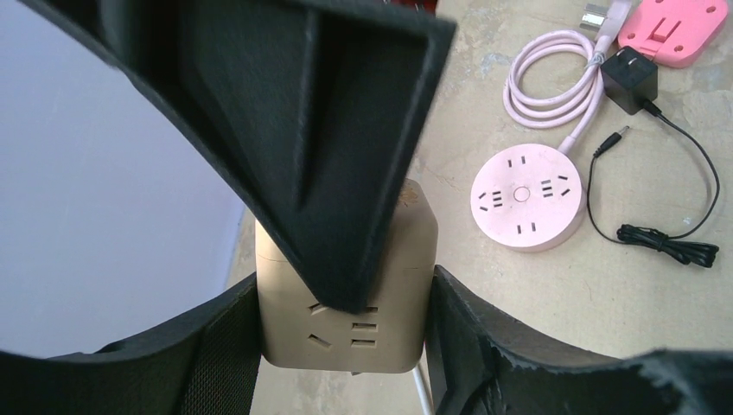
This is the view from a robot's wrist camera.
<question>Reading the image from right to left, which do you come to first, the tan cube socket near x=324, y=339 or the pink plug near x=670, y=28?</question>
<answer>the pink plug</answer>
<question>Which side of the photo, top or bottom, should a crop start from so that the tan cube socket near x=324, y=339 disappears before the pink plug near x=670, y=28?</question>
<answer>bottom</answer>
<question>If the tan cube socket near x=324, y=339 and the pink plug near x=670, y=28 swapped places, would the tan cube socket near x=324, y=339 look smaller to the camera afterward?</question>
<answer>yes</answer>
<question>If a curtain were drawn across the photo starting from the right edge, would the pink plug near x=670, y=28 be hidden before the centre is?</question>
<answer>yes</answer>
